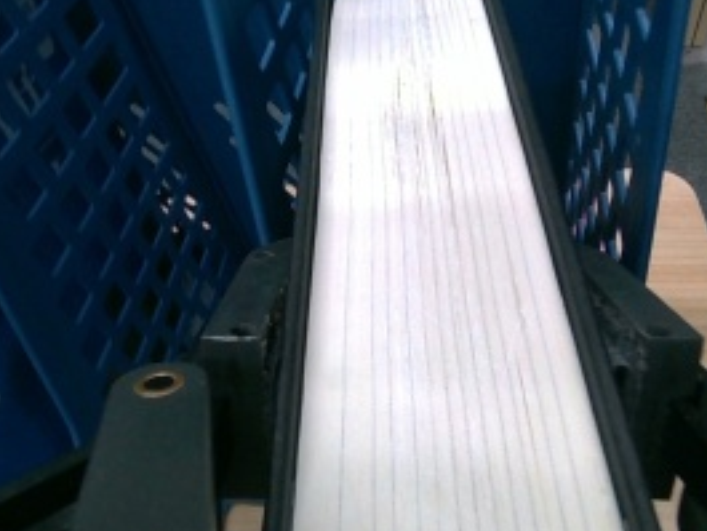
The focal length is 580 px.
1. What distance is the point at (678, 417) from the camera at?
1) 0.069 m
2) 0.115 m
1) 0.069 m
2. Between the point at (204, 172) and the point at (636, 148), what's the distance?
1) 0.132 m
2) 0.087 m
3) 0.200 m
3) 0.200 m
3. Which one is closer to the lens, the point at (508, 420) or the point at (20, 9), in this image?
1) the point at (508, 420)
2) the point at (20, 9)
1) the point at (508, 420)
